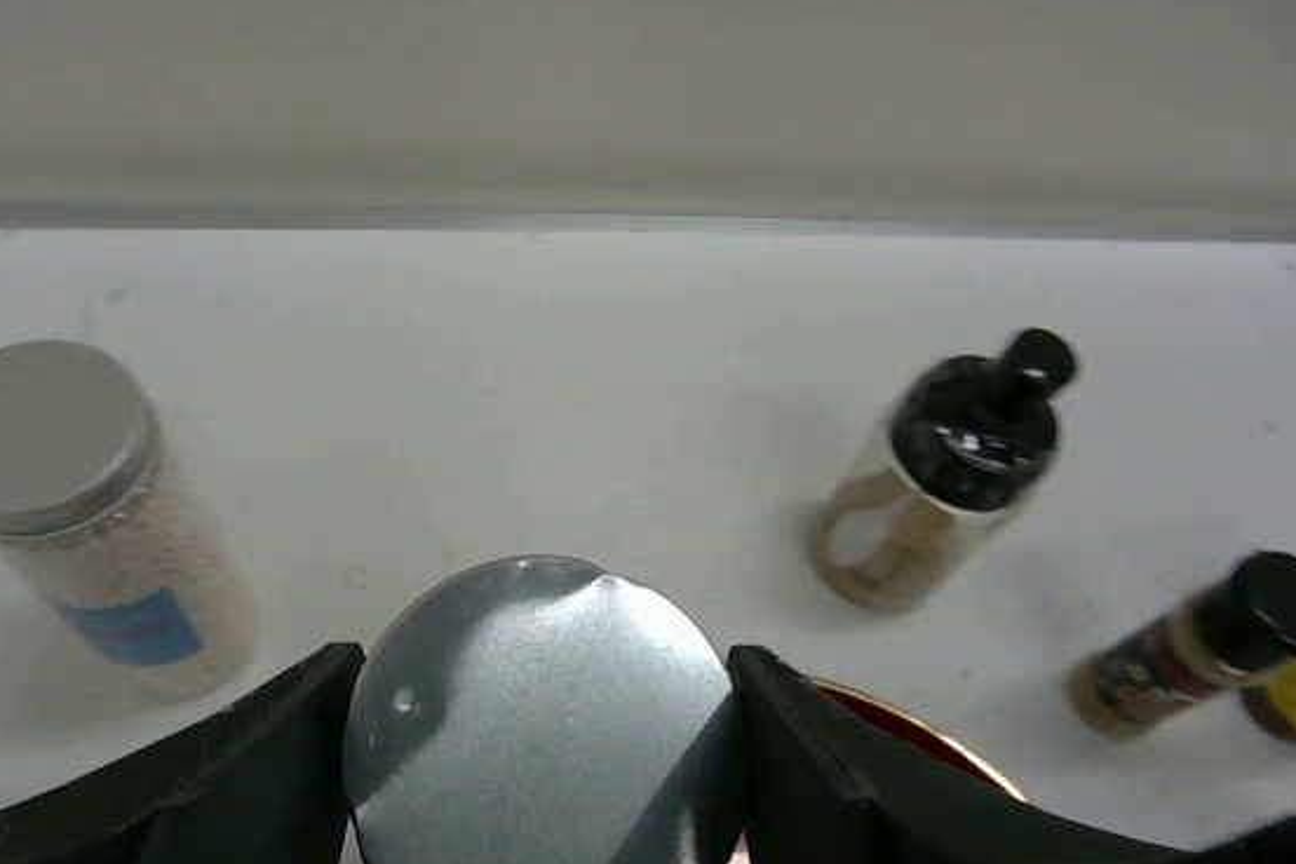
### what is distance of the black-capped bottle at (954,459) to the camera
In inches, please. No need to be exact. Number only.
13

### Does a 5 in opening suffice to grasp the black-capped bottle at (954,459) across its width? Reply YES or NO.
YES

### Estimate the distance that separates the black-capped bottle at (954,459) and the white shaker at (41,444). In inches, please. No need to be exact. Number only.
11

